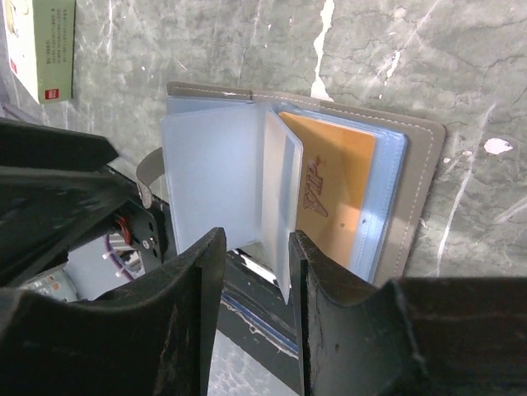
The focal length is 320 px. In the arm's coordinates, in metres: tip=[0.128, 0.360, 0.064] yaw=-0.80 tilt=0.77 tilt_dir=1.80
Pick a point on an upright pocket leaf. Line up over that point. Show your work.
Upright pocket leaf: pixel (280, 199)
Going straight down, the gripper lands at: (287, 215)
Error right in the image ≈ -0.006 m
Error up in the image ≈ 0.006 m
Image right, in the arm's axes = (cos(yaw), sin(yaw)) = (cos(-0.80), sin(-0.80)) = (0.697, -0.717)
Image up, in the arm's axes = (-sin(yaw), cos(yaw)) = (0.717, 0.697)
Move = error right × image right + error up × image up = -0.006 × (0.697, -0.717) + 0.006 × (0.717, 0.697) = (0.000, 0.008) m
Goal = tip + move = (0.128, 0.360) + (0.000, 0.008) = (0.128, 0.368) m
Distance to move = √(0.000² + 0.008²) = 0.008 m
Already lined up (within 0.02 m)? 0.008 < 0.02, so yes
